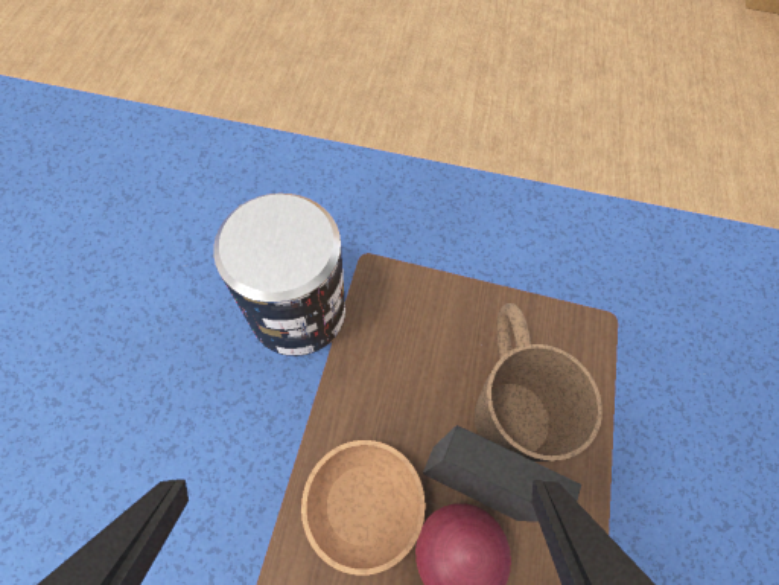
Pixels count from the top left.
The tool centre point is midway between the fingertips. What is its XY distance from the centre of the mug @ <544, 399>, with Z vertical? 4.9 inches
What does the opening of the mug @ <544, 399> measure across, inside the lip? 2.6 inches
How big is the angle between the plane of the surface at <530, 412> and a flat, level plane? 0 degrees
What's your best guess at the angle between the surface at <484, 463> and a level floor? 0 degrees
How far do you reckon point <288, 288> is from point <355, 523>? 6.5 inches
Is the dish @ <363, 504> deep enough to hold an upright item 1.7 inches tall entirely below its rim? Nope
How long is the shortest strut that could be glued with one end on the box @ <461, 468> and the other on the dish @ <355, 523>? 0.3 inches
